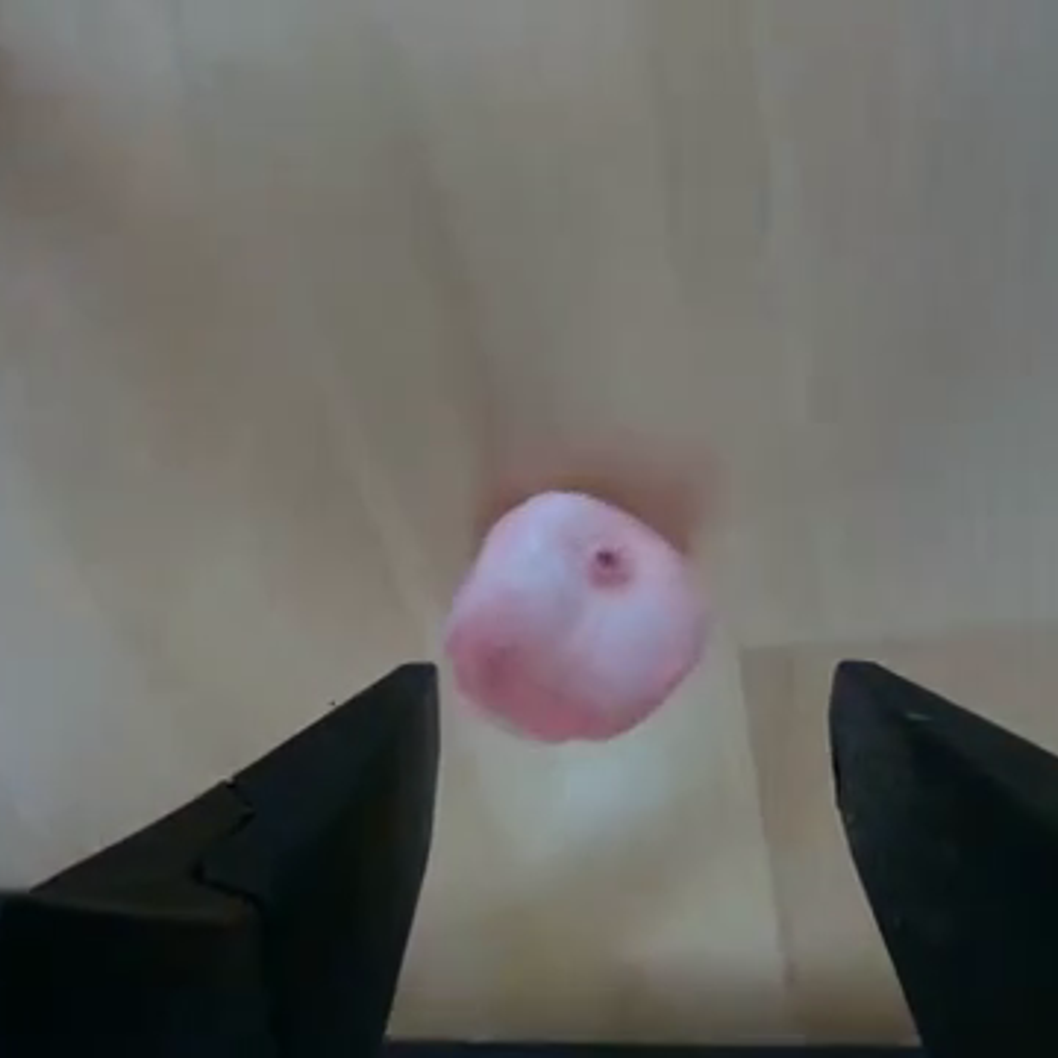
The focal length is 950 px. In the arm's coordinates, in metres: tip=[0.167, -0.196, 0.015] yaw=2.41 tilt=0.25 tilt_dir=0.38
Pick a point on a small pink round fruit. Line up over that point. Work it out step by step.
Small pink round fruit: pixel (580, 615)
Going straight down, the gripper lands at: (628, 562)
Error right in the image ≈ -0.006 m
Error up in the image ≈ -0.007 m
Image right, in the arm's axes = (cos(yaw), sin(yaw)) = (cos(2.41), sin(2.41)) = (-0.744, 0.668)
Image up, in the arm's axes = (-sin(yaw), cos(yaw)) = (-0.668, -0.744)
Move = error right * image right + error up * image up = -0.006 * (-0.744, 0.668) + (-0.007) * (-0.668, -0.744) = (0.009, 0.001) m
Goal = tip + move = (0.167, -0.196) + (0.009, 0.001) = (0.176, -0.195) m
Length of the move = sqrt(0.009^2 + 0.001^2) = 0.009 m
Lined up before moving (within 0.02 m)? 0.009 < 0.02, so yes
